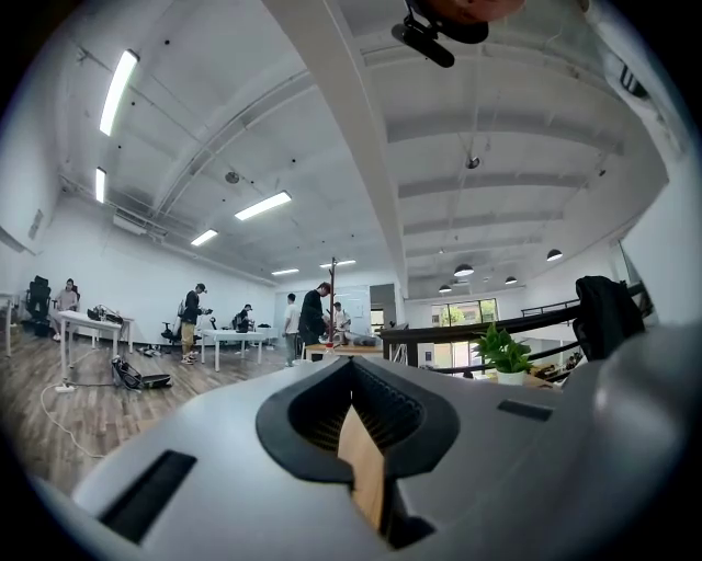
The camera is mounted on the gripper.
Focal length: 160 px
which one closer to camera, the spot at pixel (262, 190) or the spot at pixel (355, 263)? Return JSON. Answer: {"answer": "spot at pixel (262, 190)"}
Quick one: the spot at pixel (273, 333) or the spot at pixel (369, 228), which is farther out from the camera? Return JSON. Answer: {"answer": "spot at pixel (273, 333)"}
What's the as-the-crow-flies distance from the spot at pixel (273, 333) to the spot at pixel (369, 228)? In feet, please. Return JSON. Answer: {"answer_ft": 18.7}
farther from camera: the spot at pixel (351, 284) or the spot at pixel (234, 187)? Return JSON. Answer: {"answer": "spot at pixel (351, 284)"}
Under 6 feet from the camera, the spot at pixel (241, 205)? Return JSON. Answer: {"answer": false}
How far from the spot at pixel (241, 205) is the spot at pixel (351, 284)? In feet, please. Return JSON. Answer: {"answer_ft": 14.7}
